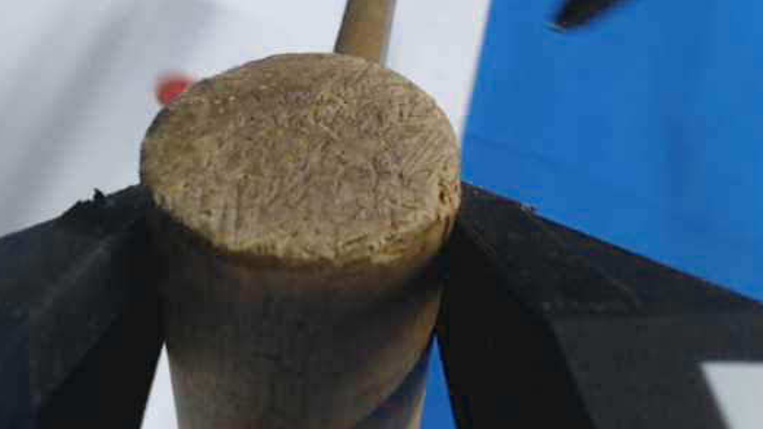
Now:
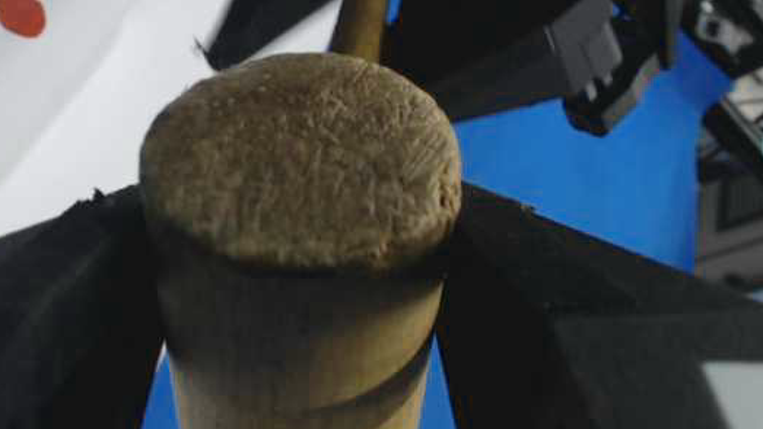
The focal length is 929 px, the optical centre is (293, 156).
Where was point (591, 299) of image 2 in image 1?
on the gripper
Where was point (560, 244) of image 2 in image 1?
on the gripper
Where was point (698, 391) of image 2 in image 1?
on the gripper
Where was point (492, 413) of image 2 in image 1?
on the gripper
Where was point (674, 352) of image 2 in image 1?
on the gripper
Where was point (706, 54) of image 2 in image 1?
out of view
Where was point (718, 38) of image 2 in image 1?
out of view
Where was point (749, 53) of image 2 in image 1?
out of view
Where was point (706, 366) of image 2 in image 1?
on the gripper
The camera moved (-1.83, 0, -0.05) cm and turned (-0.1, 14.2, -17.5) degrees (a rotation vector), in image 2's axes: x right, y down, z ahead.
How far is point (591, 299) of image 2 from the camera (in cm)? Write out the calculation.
In image 1: it moves with the camera, so can't triangulate
Estimated depth ≈ 9.3 cm
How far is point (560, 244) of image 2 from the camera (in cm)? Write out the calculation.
In image 1: it moves with the camera, so can't triangulate
Estimated depth ≈ 11.1 cm
